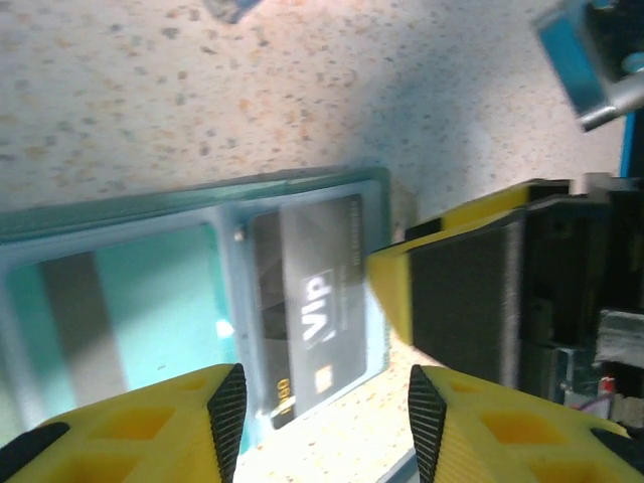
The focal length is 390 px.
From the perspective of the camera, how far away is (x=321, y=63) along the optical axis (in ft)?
0.49

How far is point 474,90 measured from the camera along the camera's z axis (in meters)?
0.22

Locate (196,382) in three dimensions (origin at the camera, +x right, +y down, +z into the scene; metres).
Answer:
(-0.025, 0.029, 0.078)

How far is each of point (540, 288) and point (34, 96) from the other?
0.15m

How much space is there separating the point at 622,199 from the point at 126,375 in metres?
0.15

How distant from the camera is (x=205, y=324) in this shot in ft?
0.41

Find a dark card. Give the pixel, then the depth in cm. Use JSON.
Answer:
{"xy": [312, 302], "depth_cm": 15.4}

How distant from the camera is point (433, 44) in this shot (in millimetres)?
191

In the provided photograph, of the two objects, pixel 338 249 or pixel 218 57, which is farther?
pixel 338 249

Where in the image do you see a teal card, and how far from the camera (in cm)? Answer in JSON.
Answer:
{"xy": [161, 302], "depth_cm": 11.4}

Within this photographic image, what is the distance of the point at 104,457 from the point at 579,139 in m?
0.40

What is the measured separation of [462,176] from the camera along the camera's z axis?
8.95 inches

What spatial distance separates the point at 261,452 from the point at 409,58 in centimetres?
18.6

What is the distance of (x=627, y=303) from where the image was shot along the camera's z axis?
10.9 centimetres

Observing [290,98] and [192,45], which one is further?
[290,98]

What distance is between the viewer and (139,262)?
0.355 feet

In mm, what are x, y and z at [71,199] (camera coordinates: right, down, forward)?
(-67, -11, 104)

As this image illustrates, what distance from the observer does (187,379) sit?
79 millimetres
